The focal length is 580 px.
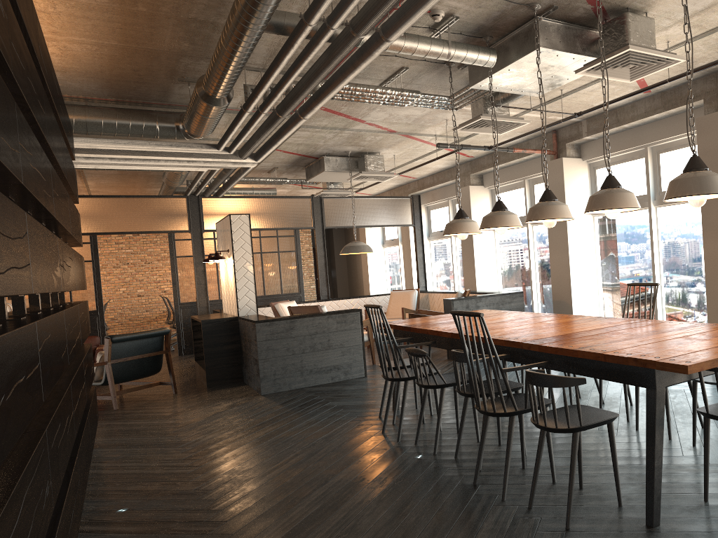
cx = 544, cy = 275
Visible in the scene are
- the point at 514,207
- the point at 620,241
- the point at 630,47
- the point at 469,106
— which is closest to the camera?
the point at 630,47

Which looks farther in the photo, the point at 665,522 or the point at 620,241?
the point at 620,241

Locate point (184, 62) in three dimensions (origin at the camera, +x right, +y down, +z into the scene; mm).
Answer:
(-2959, -1743, 4786)

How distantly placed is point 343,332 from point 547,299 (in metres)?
3.62

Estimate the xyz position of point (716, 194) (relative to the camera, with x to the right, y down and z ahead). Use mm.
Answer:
(957, -446, 3232)

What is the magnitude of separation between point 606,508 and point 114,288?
14.0 meters

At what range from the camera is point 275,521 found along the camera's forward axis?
10.1ft

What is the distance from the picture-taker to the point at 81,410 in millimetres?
3561

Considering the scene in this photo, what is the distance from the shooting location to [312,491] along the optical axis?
3.48 metres

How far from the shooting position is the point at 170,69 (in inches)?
193

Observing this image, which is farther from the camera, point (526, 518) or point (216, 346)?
point (216, 346)

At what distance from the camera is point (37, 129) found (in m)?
2.76

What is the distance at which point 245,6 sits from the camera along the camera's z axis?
3279 millimetres

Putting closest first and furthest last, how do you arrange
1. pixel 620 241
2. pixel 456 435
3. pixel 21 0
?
1. pixel 21 0
2. pixel 456 435
3. pixel 620 241

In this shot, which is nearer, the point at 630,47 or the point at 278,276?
the point at 630,47

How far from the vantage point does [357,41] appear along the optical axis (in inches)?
141

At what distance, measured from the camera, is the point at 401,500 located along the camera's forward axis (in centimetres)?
325

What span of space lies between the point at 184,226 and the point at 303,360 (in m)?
4.67

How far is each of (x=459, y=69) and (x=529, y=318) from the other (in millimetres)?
2433

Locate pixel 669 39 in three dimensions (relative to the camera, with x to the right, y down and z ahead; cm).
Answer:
(108, -204, 504)

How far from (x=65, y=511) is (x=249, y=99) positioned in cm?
337

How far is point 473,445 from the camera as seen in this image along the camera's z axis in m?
4.13

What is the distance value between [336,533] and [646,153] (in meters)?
5.87
